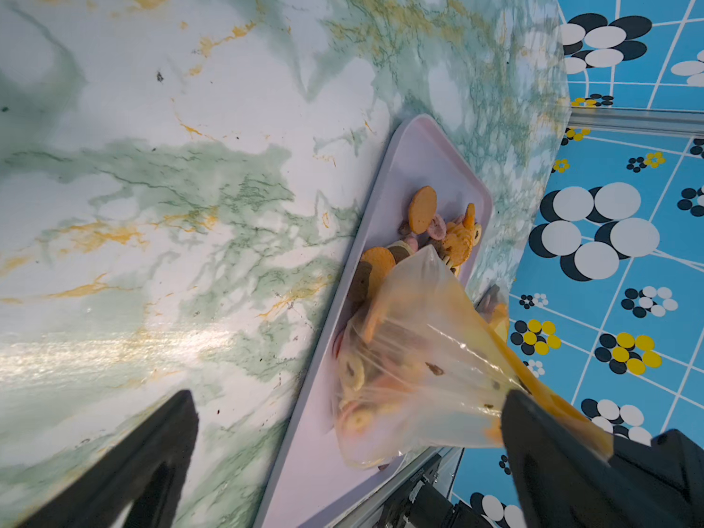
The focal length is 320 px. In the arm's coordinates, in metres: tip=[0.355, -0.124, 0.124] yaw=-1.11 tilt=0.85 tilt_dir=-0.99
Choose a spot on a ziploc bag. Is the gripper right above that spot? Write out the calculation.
Ziploc bag: at (429, 371)
Going straight down, the gripper lands at: (179, 273)
Error right in the image ≈ 0.102 m
Error up in the image ≈ -0.074 m
Image right, in the arm's axes = (cos(yaw), sin(yaw)) = (cos(-1.11), sin(-1.11)) = (0.445, -0.896)
Image up, in the arm's axes = (-sin(yaw), cos(yaw)) = (0.896, 0.445)
Move = error right × image right + error up × image up = 0.102 × (0.445, -0.896) + (-0.074) × (0.896, 0.445) = (-0.021, -0.124) m
New position = tip + move = (0.355, -0.124) + (-0.021, -0.124) = (0.334, -0.248) m
Length of the move = √((-0.021)² + (-0.124)²) = 0.126 m
Lined up (within 0.02 m)? 0.126 ≥ 0.02, so no
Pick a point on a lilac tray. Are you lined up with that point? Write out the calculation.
Lilac tray: at (313, 489)
Going straight down, the gripper lands at: (179, 273)
Error right in the image ≈ 0.079 m
Error up in the image ≈ -0.262 m
Image right, in the arm's axes = (cos(yaw), sin(yaw)) = (cos(-1.11), sin(-1.11)) = (0.445, -0.896)
Image up, in the arm's axes = (-sin(yaw), cos(yaw)) = (0.896, 0.445)
Move = error right × image right + error up × image up = 0.079 × (0.445, -0.896) + (-0.262) × (0.896, 0.445) = (-0.200, -0.187) m
New position = tip + move = (0.355, -0.124) + (-0.200, -0.187) = (0.155, -0.311) m
Length of the move = √((-0.200)² + (-0.187)²) = 0.274 m
Lined up (within 0.02 m)? 0.274 ≥ 0.02, so no
